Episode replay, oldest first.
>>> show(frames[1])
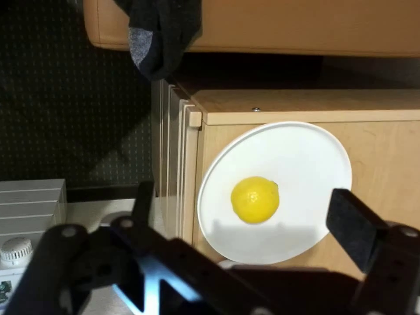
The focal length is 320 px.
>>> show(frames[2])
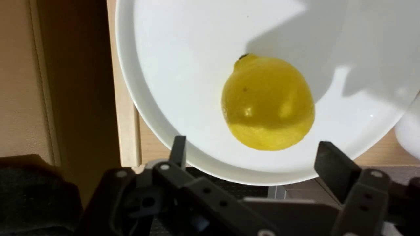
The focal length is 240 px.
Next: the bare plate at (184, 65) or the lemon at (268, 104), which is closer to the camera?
The lemon

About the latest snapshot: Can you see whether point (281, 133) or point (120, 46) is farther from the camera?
Point (120, 46)

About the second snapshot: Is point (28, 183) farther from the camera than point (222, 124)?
Yep

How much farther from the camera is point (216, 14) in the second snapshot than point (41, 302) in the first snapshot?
11 cm

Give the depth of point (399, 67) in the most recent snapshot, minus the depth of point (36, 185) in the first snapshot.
-87 cm

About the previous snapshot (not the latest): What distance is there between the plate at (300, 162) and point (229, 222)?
Roughly 15 cm

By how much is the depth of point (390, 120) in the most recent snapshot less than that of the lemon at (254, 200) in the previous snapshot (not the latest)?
25 cm

